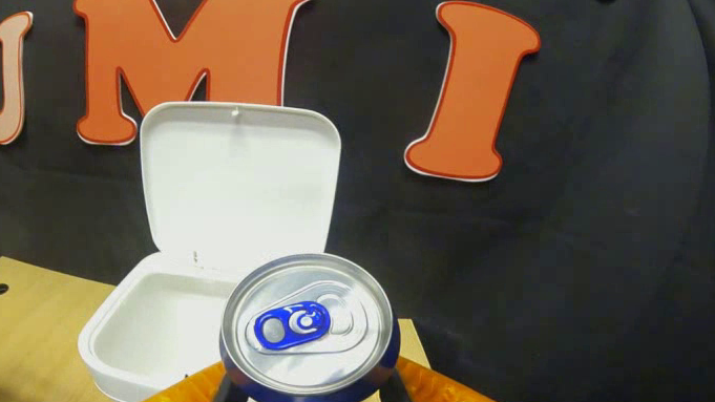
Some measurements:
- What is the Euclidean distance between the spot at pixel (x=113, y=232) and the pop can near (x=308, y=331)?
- 0.587 m
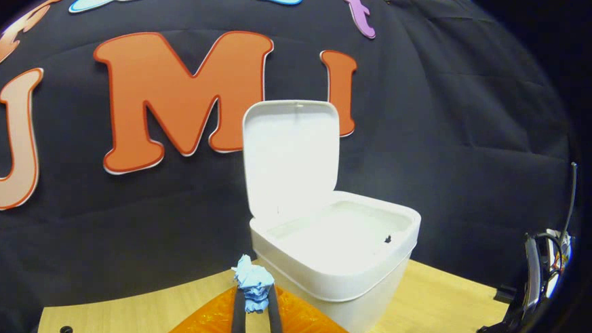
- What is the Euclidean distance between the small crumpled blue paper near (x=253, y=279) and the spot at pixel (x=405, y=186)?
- 0.776 m
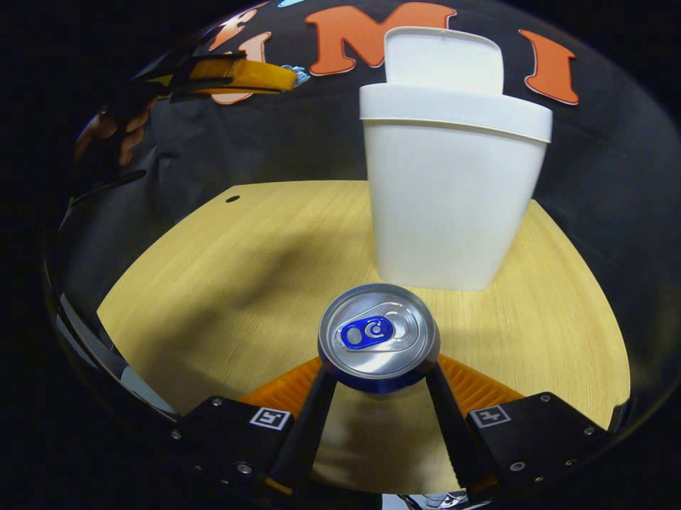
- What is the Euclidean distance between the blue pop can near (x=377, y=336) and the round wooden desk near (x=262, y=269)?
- 0.293 m
